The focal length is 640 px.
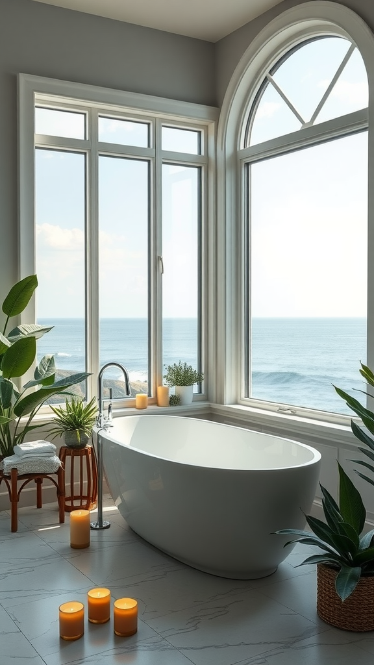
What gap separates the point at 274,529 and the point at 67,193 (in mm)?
2664

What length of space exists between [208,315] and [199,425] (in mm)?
1103

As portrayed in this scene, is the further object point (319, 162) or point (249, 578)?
point (319, 162)

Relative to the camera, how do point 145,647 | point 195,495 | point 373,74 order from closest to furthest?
point 145,647 < point 195,495 < point 373,74

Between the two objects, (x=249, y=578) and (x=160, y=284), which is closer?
(x=249, y=578)

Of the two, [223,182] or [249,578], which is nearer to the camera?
[249,578]

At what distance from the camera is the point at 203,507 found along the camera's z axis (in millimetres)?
2842

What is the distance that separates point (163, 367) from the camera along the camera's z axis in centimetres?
474

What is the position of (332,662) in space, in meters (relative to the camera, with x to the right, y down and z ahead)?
(0.52, 1.18, 2.29)

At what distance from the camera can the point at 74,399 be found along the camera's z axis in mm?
4203

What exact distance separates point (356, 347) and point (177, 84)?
2.36 metres

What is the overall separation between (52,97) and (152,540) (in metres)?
2.83

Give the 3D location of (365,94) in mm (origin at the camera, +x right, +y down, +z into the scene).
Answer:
(1013, -1348, 3629)

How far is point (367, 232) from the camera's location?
3.60 m

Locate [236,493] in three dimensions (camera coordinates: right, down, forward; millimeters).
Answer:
(213, 693, 2752)

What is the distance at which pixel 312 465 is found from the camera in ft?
9.29

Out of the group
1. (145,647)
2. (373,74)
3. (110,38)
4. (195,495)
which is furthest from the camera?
(110,38)

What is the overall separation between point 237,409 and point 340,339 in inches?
38.8

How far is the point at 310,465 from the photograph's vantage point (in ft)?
9.25

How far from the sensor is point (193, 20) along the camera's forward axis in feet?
14.5

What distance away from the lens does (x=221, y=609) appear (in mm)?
2674

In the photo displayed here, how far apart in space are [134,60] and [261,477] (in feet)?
10.3

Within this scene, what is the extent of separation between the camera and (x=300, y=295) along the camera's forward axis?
4.15 metres
